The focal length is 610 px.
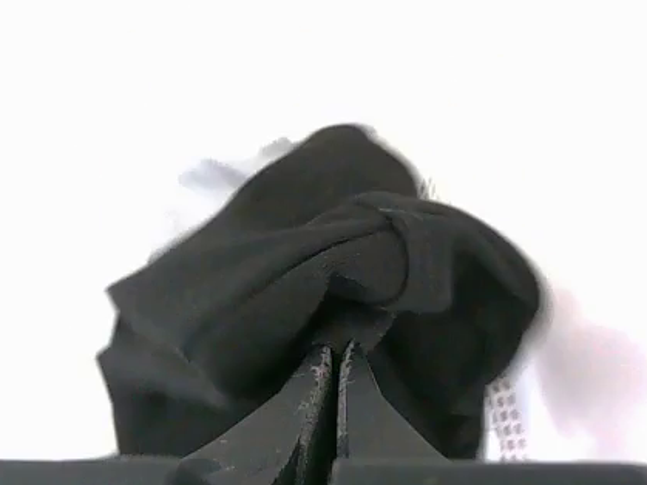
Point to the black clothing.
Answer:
(318, 241)

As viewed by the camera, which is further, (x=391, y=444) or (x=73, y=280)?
(x=73, y=280)

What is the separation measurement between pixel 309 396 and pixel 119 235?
0.47m

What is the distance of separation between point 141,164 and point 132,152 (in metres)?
0.01

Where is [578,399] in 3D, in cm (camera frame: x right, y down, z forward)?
(16.2, 9.9, 37.0)

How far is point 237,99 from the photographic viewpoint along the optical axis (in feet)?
1.64

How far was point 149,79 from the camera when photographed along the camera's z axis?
0.51 m

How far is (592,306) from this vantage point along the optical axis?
1.176ft

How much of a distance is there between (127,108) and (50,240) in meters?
0.13

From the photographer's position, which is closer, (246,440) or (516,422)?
(246,440)

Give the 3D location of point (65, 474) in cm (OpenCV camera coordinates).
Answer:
(-1.4, 1.3, 3.4)

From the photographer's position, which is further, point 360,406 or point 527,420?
point 527,420

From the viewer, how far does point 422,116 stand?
1.582 feet

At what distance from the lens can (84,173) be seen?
1.814ft

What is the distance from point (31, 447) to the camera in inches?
18.82

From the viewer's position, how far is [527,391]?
1.348 feet

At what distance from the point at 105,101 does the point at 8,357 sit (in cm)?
22.5

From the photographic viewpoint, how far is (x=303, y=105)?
491 mm
